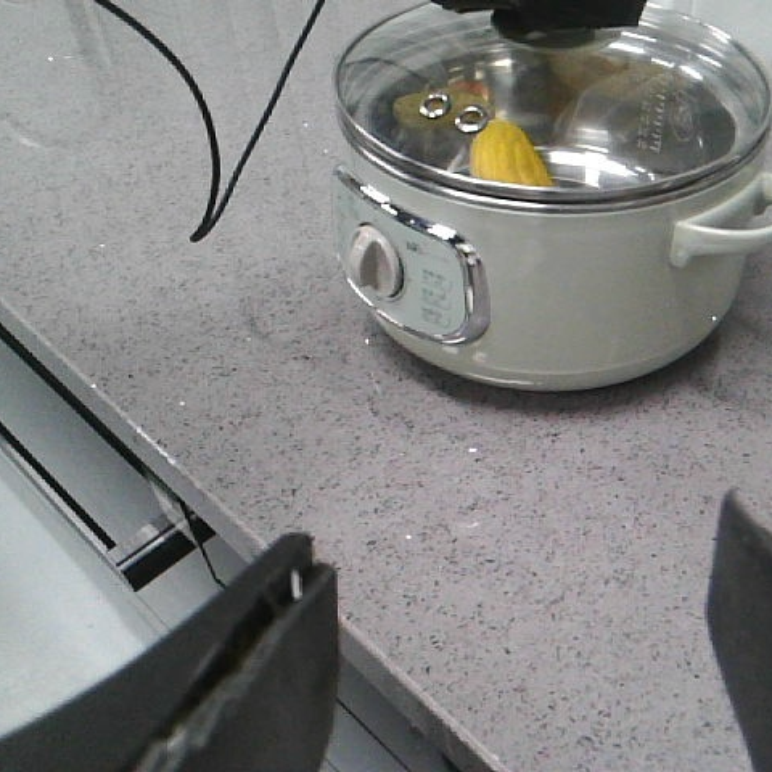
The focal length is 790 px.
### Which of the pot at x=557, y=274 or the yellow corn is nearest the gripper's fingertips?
pot

